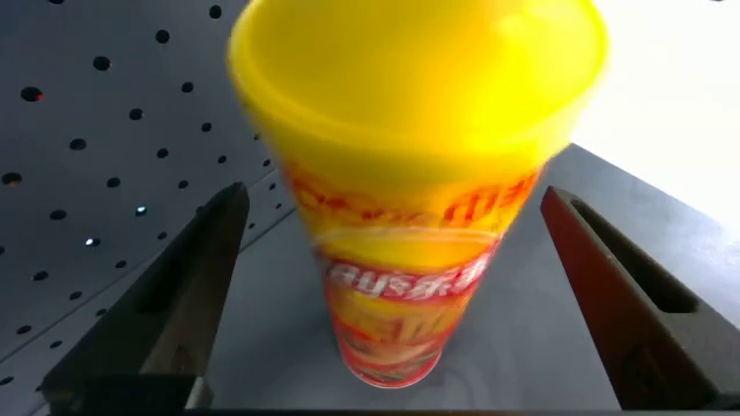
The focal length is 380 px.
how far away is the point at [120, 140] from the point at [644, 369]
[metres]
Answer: 0.216 metres
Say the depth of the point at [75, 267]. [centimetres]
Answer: 20.2 centimetres
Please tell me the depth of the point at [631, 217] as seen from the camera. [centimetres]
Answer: 29.0 centimetres
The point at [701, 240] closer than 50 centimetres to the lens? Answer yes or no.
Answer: Yes
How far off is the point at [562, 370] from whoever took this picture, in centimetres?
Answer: 22.7 centimetres
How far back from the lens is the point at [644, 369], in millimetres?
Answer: 77 millimetres
